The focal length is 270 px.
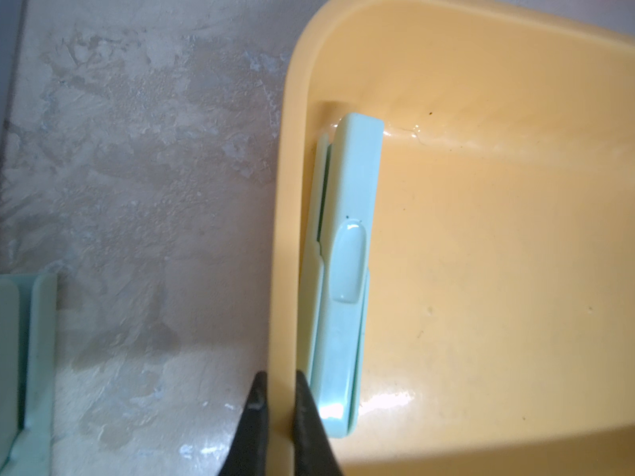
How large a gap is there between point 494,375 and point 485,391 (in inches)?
0.44

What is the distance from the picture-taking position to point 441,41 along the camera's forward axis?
12.0 centimetres

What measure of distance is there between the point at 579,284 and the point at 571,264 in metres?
0.014

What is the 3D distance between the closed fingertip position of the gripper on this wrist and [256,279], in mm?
61

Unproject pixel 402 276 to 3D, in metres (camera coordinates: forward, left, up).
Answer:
(0.170, -0.050, -0.021)

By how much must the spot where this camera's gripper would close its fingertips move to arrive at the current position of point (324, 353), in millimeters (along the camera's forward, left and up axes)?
(24, -14, 1)

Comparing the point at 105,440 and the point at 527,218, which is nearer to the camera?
the point at 105,440

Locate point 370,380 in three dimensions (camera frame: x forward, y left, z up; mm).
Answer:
(156, -28, -75)

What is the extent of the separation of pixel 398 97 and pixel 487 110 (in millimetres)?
54

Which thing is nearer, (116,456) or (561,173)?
(116,456)

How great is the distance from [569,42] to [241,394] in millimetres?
217

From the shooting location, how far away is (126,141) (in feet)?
0.422

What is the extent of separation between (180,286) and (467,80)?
176 millimetres

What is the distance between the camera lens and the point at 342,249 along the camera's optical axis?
0.127 metres

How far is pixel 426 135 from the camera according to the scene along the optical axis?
0.178 metres

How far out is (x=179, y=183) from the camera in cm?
13.6

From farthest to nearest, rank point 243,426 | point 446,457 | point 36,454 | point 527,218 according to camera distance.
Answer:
point 527,218 > point 446,457 > point 36,454 > point 243,426

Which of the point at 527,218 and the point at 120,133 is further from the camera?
the point at 527,218

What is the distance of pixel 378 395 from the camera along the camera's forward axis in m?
0.157

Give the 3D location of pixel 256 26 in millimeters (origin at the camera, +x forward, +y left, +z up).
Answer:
(156, 38, 121)

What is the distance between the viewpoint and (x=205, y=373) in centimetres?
13.4

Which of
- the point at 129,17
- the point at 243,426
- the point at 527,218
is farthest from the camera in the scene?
the point at 527,218

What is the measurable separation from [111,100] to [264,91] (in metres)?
0.083

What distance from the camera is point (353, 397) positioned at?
125mm

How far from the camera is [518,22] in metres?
0.117

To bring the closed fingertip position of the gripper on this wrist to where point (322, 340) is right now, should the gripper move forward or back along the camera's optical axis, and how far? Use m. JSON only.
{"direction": "forward", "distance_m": 0.025}

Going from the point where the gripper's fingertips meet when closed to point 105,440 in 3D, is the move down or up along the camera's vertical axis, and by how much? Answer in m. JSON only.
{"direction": "down", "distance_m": 0.043}
